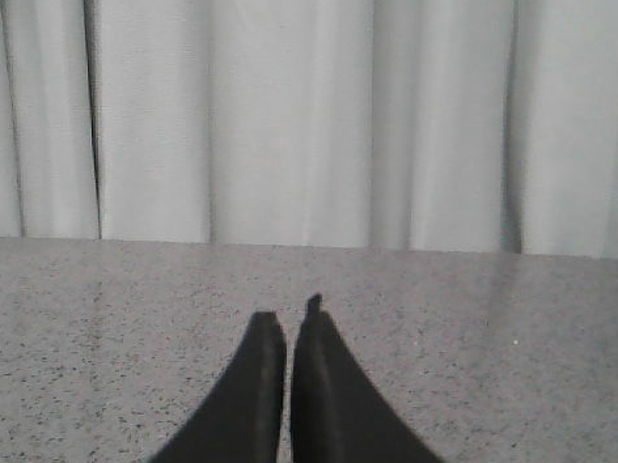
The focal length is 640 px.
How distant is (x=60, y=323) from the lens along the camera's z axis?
1.485 ft

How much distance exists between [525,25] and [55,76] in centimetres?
44.5

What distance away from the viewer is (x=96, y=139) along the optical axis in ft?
1.99

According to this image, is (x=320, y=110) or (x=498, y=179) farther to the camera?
(x=498, y=179)

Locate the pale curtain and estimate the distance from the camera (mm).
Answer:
(291, 58), 601 mm

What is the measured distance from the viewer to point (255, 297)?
20.13 inches

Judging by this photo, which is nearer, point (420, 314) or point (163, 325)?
point (163, 325)

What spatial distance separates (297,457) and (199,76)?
53.4cm

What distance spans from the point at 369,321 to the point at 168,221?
0.794 ft

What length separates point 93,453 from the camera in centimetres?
32.4

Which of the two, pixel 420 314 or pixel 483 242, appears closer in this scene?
pixel 420 314

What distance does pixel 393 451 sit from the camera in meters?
0.07

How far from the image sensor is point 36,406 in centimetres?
35.8

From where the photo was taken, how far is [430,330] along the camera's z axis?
0.47 m

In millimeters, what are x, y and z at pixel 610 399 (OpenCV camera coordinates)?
(178, 98, 400)

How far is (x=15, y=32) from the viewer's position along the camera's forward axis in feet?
1.89

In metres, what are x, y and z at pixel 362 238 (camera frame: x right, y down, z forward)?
(0.052, 0.007, 0.642)

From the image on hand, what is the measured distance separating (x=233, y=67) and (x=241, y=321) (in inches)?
10.43
